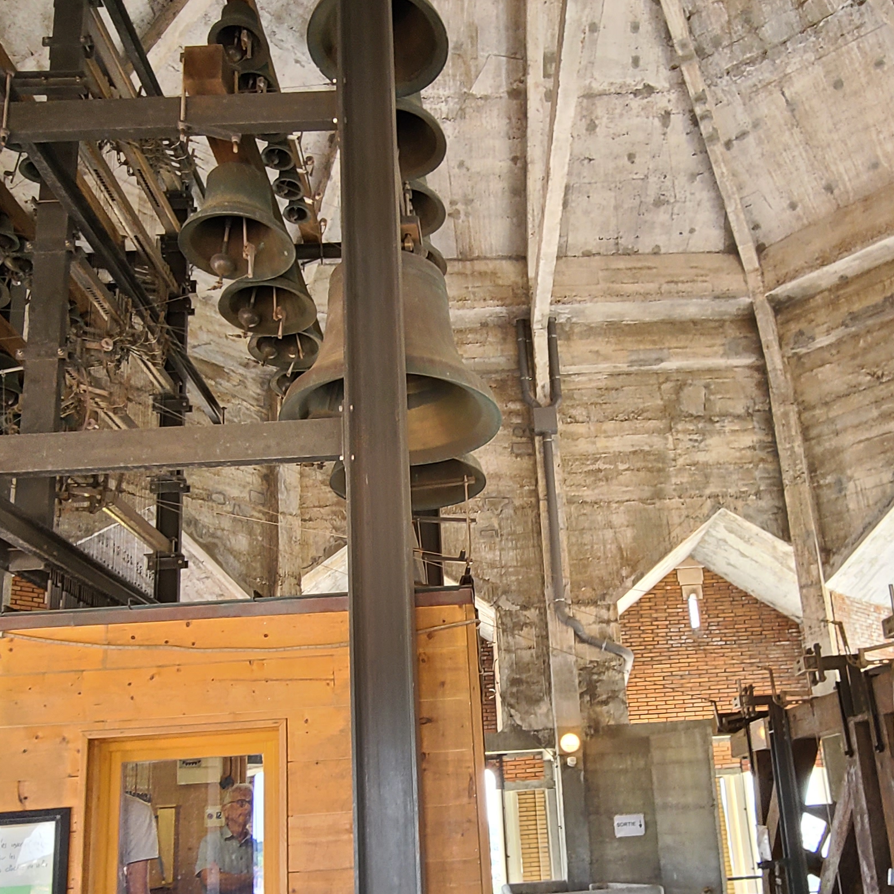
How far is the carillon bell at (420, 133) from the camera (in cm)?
414.5
